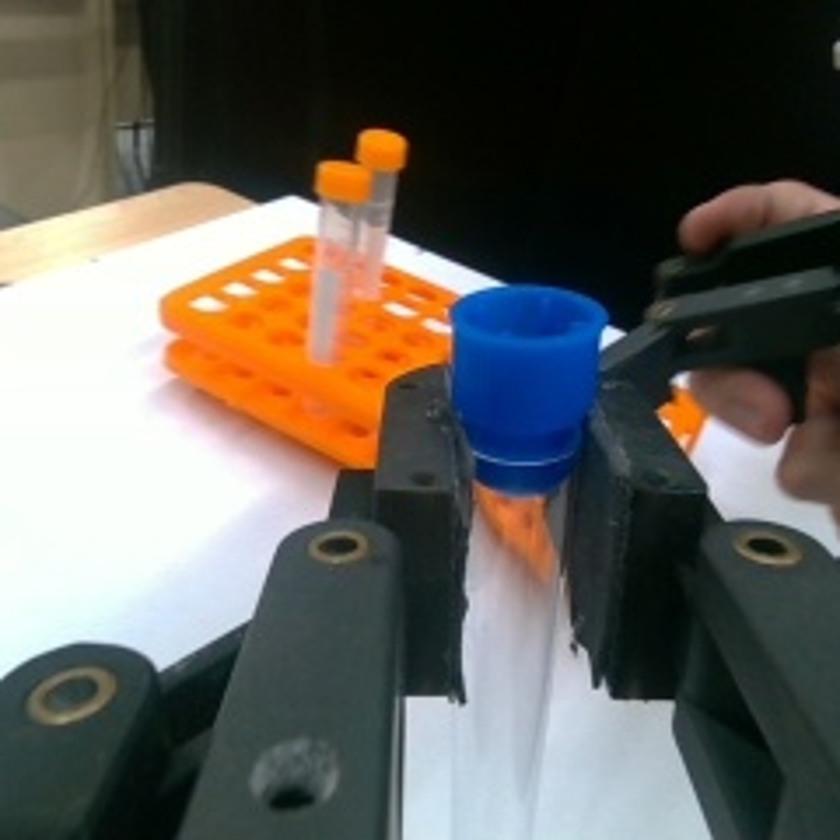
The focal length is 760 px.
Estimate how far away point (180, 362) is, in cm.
36.4
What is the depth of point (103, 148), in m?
1.71
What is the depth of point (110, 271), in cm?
46.0
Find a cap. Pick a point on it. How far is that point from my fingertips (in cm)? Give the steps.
Where the fingertips would meet: pixel (494, 433), depth ≈ 11.2 cm
Cap: pixel (530, 397), depth ≈ 9.3 cm
Ahead = object depth - fingertip depth = 9.3 - 11.2 = -1.9 cm
Right of the fingertips ≈ 0.3 cm
Down from the fingertips ≈ -0.5 cm
Distance = √(ahead² + right² + down²) = √((-1.9)² + 0.3² + (-0.5)²) = 2.0 cm
